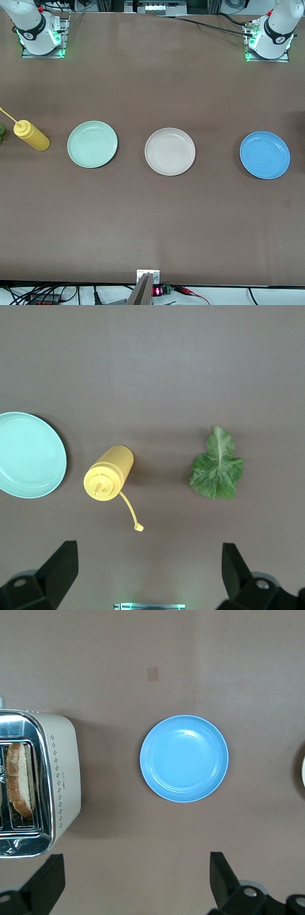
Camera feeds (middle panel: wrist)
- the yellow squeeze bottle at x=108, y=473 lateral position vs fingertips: left by 8.4cm
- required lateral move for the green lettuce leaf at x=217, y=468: right
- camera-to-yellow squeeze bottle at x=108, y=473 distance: 40.1cm
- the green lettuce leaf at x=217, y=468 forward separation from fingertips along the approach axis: 38.2cm
